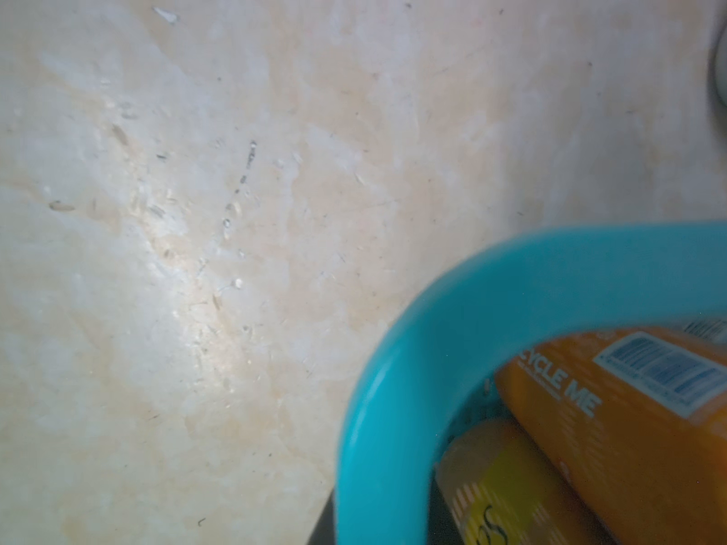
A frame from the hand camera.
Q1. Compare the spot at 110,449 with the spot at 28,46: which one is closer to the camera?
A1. the spot at 28,46

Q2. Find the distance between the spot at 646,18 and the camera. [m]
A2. 0.133 metres

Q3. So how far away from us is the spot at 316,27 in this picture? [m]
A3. 0.127 metres

